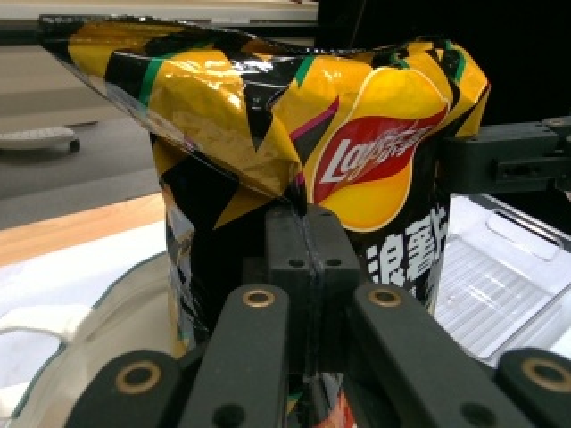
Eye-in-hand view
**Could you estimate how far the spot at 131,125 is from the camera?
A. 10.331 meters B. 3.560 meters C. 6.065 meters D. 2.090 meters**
D. 2.090 meters

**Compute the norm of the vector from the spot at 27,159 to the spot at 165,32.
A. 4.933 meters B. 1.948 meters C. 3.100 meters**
B. 1.948 meters

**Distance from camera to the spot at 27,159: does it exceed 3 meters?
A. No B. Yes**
A. No

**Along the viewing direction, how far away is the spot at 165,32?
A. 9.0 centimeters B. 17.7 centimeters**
A. 9.0 centimeters

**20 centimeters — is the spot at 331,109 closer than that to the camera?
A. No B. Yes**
B. Yes

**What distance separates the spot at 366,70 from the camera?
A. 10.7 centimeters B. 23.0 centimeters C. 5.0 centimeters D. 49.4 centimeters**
A. 10.7 centimeters

